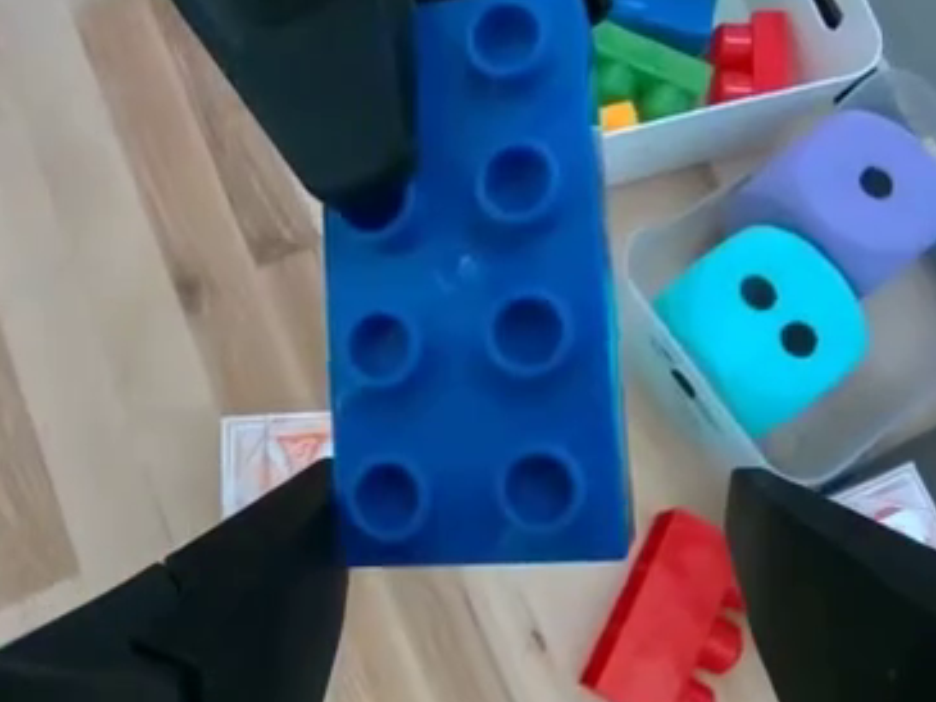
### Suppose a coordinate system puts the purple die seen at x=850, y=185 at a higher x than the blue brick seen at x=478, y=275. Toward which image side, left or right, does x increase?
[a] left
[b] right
[b] right

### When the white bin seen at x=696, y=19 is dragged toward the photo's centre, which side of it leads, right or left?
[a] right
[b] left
[b] left

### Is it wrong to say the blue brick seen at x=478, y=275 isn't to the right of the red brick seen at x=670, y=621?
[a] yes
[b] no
[b] no

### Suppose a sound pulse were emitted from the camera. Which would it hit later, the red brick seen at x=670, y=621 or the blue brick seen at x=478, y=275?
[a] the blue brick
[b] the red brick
[b] the red brick

